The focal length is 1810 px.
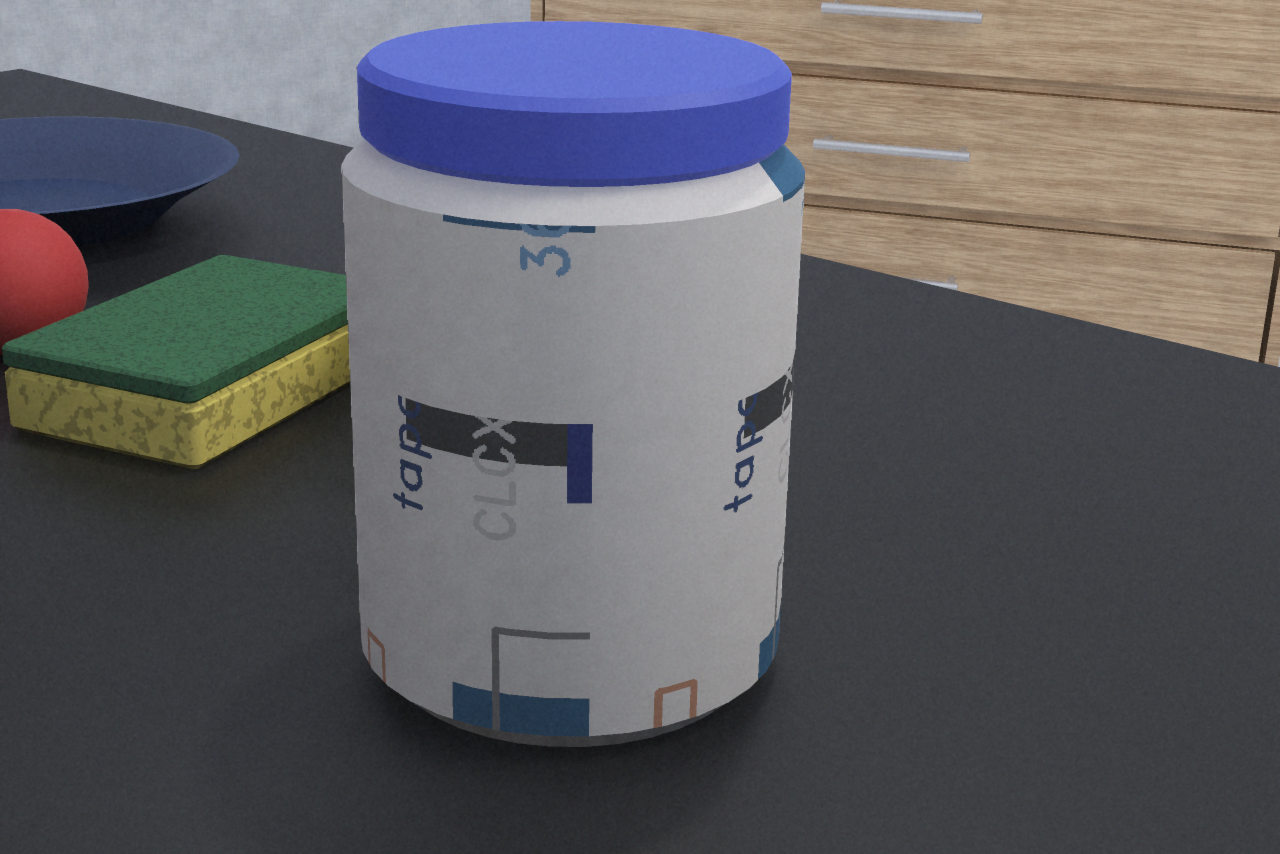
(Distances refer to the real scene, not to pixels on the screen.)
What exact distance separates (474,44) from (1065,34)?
157.5 centimetres

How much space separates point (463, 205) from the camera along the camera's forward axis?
30.3 centimetres

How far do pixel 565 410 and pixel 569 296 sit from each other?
2.0 centimetres

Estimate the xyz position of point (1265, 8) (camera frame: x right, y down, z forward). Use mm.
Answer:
(603, -403, 1749)

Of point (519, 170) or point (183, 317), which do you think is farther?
point (183, 317)

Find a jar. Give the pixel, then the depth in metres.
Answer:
[571,372], 0.308 metres

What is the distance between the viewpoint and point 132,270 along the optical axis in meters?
0.616

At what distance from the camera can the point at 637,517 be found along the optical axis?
321 mm

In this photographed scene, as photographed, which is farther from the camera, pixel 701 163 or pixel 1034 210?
pixel 1034 210

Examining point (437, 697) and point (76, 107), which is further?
point (76, 107)

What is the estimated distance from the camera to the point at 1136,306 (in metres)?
1.888

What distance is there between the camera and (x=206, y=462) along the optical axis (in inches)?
18.18

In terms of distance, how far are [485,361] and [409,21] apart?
3.737 m

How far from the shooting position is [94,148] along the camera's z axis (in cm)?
72.3

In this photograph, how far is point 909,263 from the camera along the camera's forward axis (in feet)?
6.375

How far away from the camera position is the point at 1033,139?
185.8 centimetres

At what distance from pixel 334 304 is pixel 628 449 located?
0.215 meters

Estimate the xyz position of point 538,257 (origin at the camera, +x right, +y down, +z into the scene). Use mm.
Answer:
(-17, -28, 301)
